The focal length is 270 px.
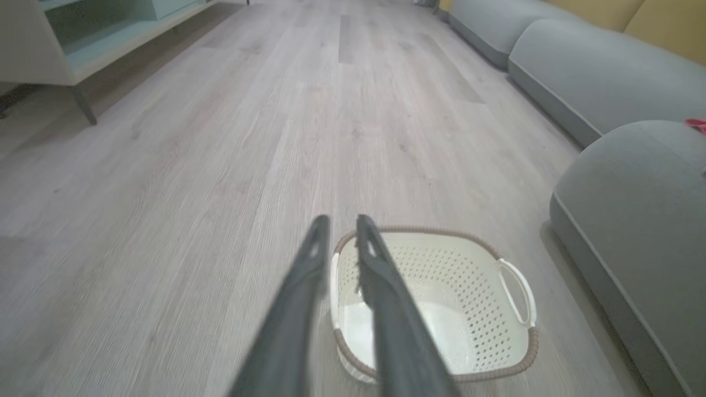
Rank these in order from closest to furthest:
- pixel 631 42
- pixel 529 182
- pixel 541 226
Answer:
pixel 541 226 → pixel 529 182 → pixel 631 42

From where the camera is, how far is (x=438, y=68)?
5.446ft

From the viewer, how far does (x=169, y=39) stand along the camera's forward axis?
1492 mm

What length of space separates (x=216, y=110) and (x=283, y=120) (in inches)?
10.09

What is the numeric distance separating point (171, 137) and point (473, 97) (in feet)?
4.466

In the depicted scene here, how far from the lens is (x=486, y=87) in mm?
1508

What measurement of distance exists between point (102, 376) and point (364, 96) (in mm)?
1198

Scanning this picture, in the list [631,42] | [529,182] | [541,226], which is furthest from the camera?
[631,42]

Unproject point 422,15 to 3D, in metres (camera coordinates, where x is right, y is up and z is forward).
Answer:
(0.778, 1.869, 2.841)

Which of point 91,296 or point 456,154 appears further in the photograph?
point 456,154

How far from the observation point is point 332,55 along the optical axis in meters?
1.585

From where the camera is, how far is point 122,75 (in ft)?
3.708

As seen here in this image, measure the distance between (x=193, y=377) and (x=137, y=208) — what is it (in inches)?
17.19

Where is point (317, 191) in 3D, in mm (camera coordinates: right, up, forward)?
(-92, -4, 760)

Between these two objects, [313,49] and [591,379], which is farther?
[313,49]

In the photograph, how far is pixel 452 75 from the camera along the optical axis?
5.200 ft

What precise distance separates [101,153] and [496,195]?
120.4 cm

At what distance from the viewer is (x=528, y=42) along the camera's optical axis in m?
1.447

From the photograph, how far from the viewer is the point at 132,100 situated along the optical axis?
39.21 inches

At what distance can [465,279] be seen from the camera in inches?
20.75

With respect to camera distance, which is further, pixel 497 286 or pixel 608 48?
pixel 608 48

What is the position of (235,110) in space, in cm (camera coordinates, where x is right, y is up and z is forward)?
(-43.4, 30.1, 102.0)

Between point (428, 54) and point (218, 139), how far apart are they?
5.185 feet
